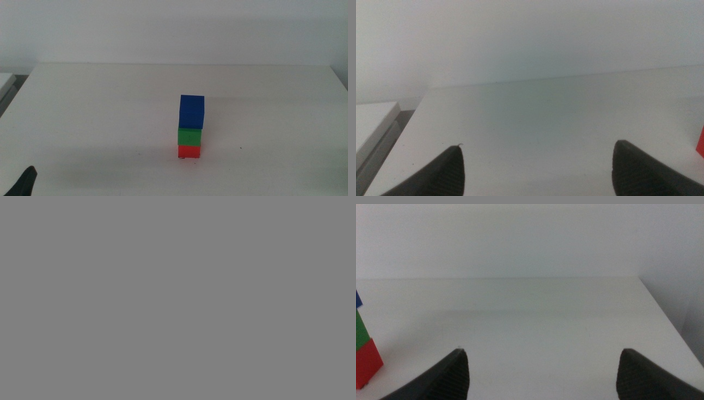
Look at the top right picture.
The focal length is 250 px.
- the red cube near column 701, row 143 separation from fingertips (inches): 13.8
